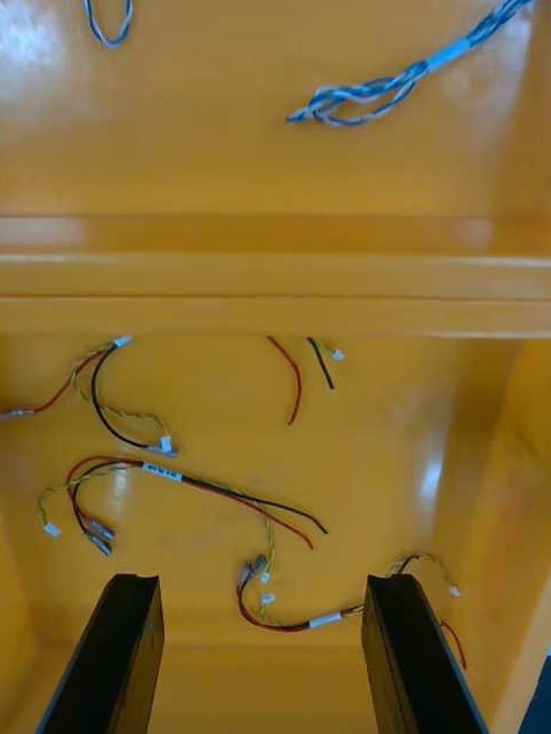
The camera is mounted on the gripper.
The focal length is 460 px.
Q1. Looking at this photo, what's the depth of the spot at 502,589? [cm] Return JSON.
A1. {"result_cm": 26.3}

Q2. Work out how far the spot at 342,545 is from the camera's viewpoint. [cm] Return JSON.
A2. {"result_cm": 29.4}

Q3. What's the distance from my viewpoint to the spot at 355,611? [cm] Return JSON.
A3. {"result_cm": 31.5}

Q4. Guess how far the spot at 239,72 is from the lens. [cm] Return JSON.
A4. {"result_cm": 18.5}

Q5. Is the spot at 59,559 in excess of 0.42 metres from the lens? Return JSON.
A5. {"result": false}

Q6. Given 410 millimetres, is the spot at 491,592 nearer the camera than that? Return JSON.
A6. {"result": true}

